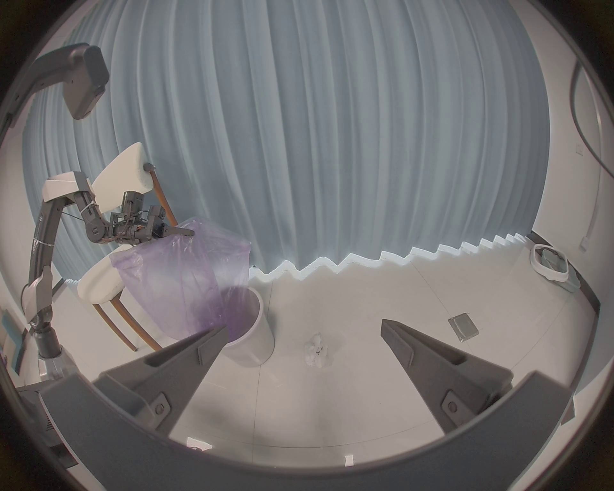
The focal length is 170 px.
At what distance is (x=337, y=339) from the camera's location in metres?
0.641

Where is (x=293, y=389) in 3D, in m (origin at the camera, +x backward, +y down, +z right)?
(-0.471, 0.509, -0.046)

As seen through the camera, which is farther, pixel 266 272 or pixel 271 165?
pixel 266 272

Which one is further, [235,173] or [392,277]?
[392,277]

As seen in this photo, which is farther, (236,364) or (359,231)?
(359,231)

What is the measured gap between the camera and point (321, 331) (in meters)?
0.683

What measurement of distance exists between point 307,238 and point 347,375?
66.8cm

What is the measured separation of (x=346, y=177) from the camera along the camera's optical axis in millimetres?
687

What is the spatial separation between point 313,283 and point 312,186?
53.6cm

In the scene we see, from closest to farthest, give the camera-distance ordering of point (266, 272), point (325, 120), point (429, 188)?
point (325, 120) < point (429, 188) < point (266, 272)

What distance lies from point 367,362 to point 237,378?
50.3 cm

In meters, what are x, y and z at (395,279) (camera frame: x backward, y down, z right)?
(-0.904, 0.197, 0.529)

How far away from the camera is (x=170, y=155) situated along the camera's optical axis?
584 mm

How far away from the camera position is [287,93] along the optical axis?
488mm

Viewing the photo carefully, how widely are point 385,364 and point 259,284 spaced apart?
78.0cm

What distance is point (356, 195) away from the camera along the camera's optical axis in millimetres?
734

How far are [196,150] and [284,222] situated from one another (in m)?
0.541

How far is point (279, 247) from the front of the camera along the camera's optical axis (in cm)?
99.2

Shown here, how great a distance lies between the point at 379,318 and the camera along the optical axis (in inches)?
27.60

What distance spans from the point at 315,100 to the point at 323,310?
0.905m

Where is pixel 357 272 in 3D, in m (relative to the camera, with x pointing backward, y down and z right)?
(-1.002, 0.165, 0.314)

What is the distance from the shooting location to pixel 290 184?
703 mm

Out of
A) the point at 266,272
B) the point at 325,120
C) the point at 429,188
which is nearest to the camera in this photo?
the point at 325,120
